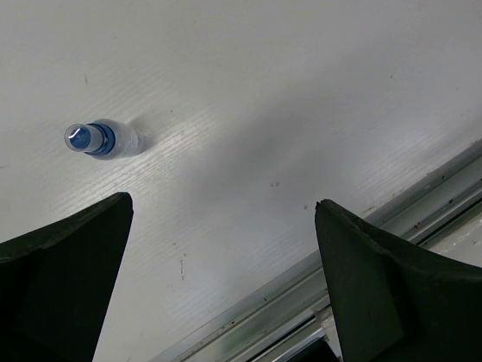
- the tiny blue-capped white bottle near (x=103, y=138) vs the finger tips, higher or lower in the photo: higher
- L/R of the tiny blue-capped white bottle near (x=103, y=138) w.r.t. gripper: left
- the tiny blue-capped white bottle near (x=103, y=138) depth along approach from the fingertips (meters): 0.076
